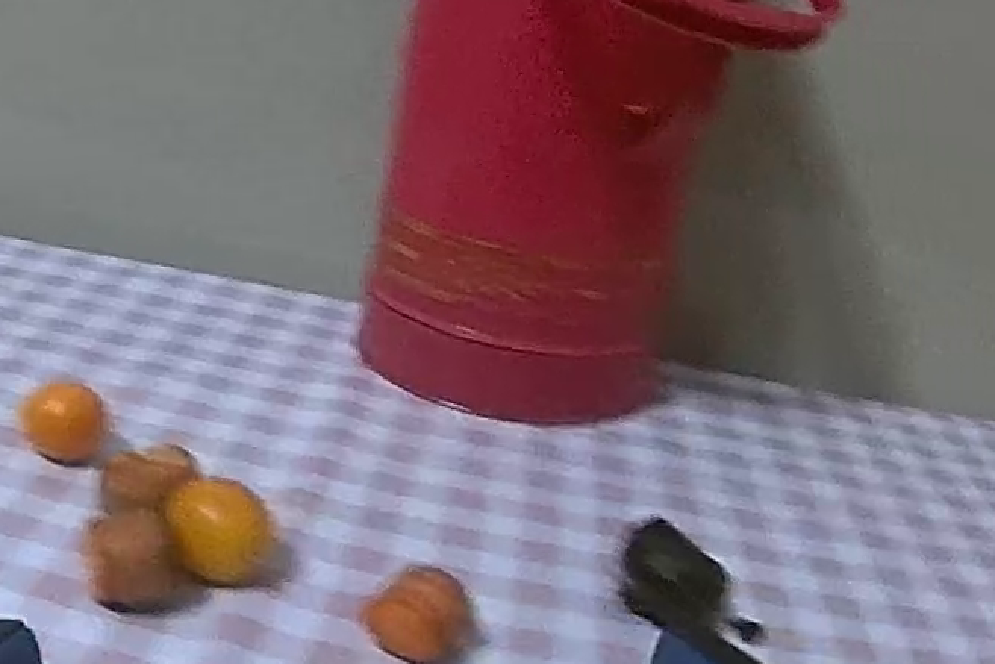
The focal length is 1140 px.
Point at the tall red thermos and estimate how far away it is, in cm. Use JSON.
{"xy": [562, 40], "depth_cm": 45.5}
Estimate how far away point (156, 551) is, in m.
0.330
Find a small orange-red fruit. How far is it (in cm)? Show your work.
Position in the image: (421, 616)
Endpoints: (389, 655), (461, 583)
Span in pixels = √((461 − 389)² + (655 − 583)²) = 102 px
Real span ≈ 3.0 cm
Distance from the camera = focal length × real span / span in pixels = 1140 × 3.0 / 102 = 33.5 cm
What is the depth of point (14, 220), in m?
0.703
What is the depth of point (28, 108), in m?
0.676
